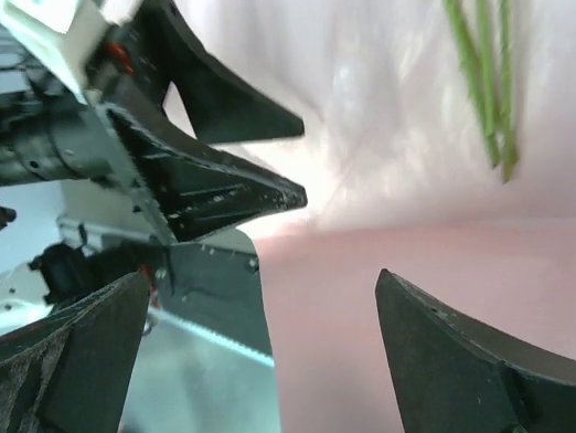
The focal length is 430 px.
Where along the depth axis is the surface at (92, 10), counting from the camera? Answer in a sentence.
The surface at (92, 10) sits 202 millimeters from the camera.
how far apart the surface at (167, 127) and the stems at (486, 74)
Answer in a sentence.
The vector from the surface at (167, 127) to the stems at (486, 74) has a length of 185 millimeters.
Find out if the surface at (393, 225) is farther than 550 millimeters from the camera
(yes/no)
No
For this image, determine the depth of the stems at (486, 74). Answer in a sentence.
Relative to the camera, the stems at (486, 74) sit at a depth of 256 millimeters.
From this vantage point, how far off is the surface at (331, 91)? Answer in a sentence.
The surface at (331, 91) has a depth from the camera of 334 millimeters.
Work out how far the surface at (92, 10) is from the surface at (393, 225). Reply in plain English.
Straight-line distance, the surface at (92, 10) to the surface at (393, 225): 239 millimeters.
